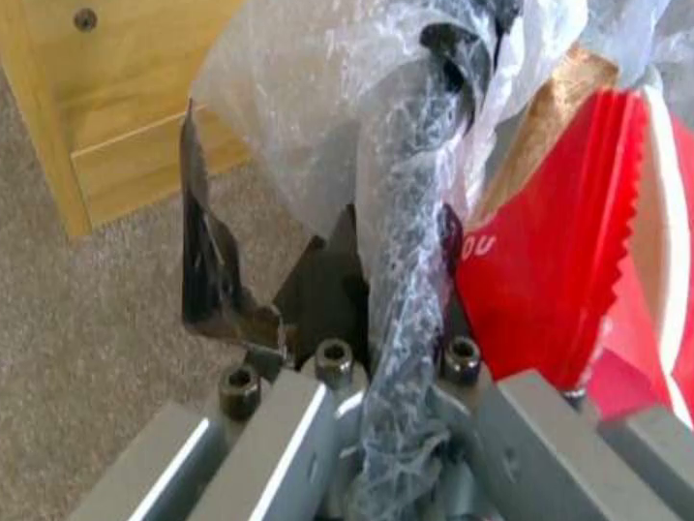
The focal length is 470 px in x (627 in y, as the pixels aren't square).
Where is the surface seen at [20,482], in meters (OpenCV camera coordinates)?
(-0.209, 0.107, 0.290)

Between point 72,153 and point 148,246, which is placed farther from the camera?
point 148,246

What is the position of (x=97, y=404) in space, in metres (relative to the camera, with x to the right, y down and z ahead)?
(-0.173, 0.074, 0.317)

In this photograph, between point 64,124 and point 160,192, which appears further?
point 160,192

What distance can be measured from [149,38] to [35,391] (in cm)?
20.1

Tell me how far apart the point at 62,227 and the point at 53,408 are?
0.324 feet

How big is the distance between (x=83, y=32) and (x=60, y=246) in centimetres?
11.6

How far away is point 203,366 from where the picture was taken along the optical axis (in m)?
0.350

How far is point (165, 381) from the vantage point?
0.337 meters

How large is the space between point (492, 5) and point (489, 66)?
1.3 cm

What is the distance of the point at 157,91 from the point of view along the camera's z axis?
1.068 ft

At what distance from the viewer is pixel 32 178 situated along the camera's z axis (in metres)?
0.336

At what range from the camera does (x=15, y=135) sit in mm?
338

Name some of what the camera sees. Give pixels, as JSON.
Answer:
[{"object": "red wrapper", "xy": [635, 282]}]

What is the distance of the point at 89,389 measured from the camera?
0.317 meters

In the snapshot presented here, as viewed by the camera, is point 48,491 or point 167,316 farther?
point 167,316

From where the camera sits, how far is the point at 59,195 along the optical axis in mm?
291

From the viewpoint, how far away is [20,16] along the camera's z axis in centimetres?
18.5
